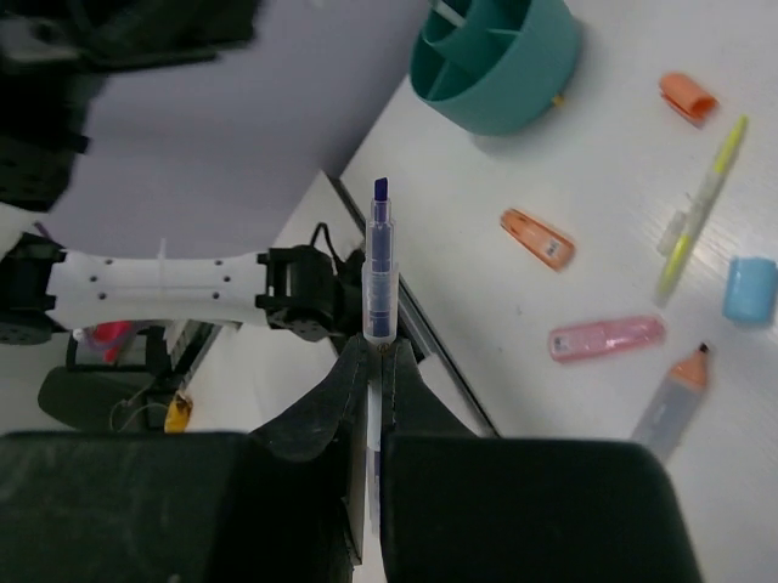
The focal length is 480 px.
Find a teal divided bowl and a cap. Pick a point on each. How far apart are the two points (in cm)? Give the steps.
Teal divided bowl: pixel (492, 72), depth ~ 39.5 cm
Cap: pixel (751, 284), depth ~ 29.3 cm
Difference in the image plane ~ 22.7 cm
Depth difference = 39.5 - 29.3 = 10.2 cm
Distance = sqrt(difference in the image plane**2 + depth difference**2) = sqrt(22.7**2 + 10.2**2) = 24.9 cm
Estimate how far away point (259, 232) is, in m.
0.793
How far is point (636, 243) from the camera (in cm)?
36.8
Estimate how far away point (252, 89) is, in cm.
64.7
